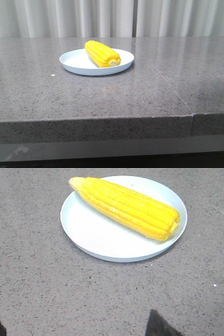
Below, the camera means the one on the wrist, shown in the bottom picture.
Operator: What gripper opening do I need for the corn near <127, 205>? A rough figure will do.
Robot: 5 centimeters
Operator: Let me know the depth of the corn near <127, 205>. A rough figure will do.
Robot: 42 centimeters
